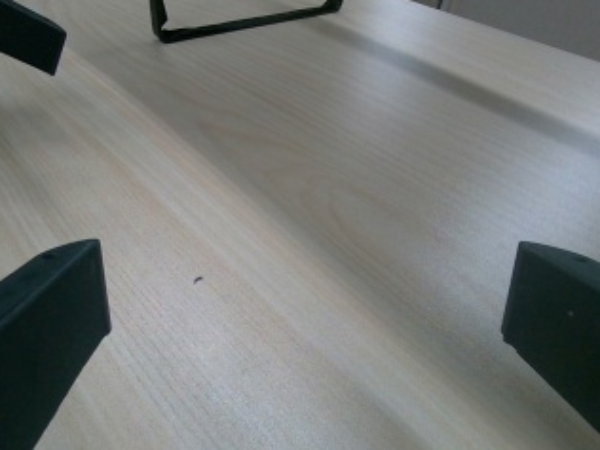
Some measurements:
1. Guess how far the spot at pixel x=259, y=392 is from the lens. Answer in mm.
152 mm
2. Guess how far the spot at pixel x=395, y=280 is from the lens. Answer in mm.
201 mm
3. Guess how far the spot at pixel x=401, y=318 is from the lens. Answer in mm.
185 mm
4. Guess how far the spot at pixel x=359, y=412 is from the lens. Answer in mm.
152 mm
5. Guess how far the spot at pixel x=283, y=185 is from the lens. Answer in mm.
241 mm
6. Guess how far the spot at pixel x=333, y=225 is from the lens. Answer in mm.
223 mm
